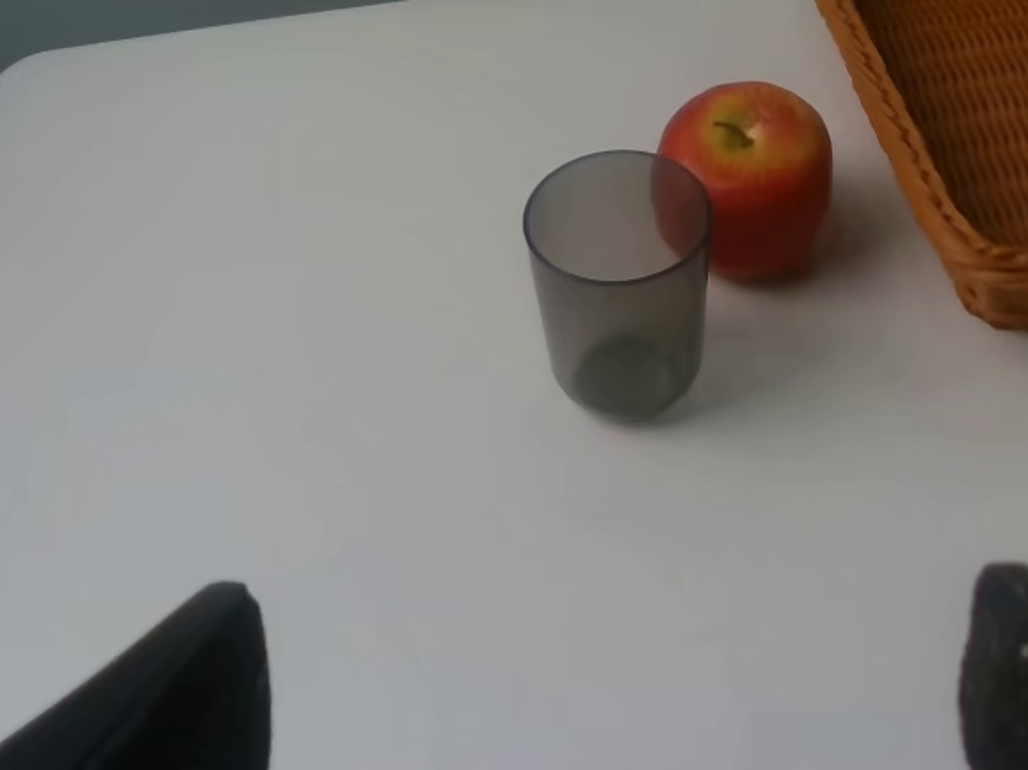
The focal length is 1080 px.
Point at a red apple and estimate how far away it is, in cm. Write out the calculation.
Pixel: (747, 178)
Opposite edges: (718, 85), (800, 267)
Size in the image = sqrt((800 - 718)^2 + (267 - 85)^2) = 200 px
Physical size: about 9.0 cm
Depth = focal length * physical size / size in the image = 1080 * 9.0 / 200 = 48.6 cm
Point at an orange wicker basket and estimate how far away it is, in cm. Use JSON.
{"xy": [996, 114], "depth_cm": 54.3}
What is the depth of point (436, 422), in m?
0.462
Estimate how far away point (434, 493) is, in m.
0.438
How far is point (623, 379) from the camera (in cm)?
42.5
